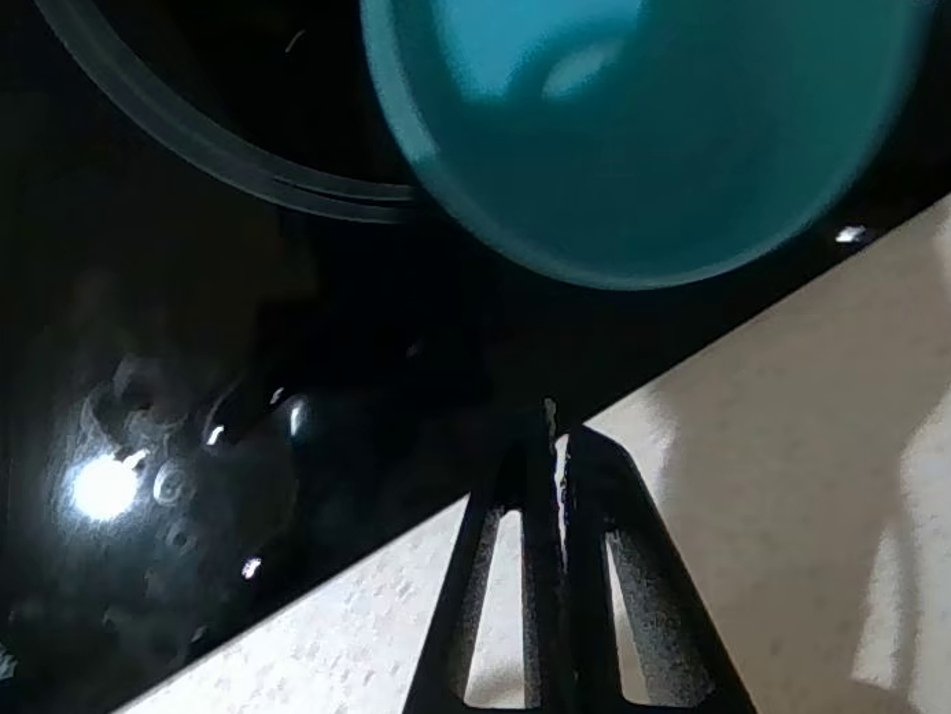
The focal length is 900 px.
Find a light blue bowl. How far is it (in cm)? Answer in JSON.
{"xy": [641, 116], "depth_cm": 22.9}
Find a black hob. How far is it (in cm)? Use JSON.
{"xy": [30, 390], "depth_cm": 23.5}
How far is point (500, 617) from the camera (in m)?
0.273
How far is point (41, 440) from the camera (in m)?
0.239
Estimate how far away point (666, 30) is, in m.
0.225
